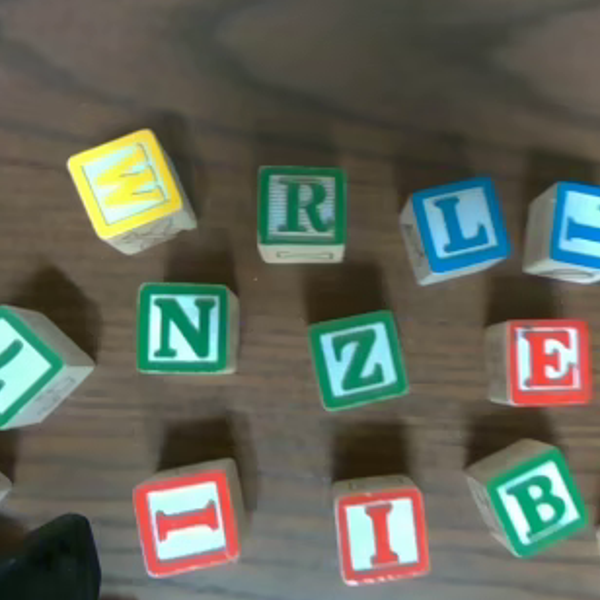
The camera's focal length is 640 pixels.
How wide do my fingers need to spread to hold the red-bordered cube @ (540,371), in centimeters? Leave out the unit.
3.7
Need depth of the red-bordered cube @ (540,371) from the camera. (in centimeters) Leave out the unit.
22.5
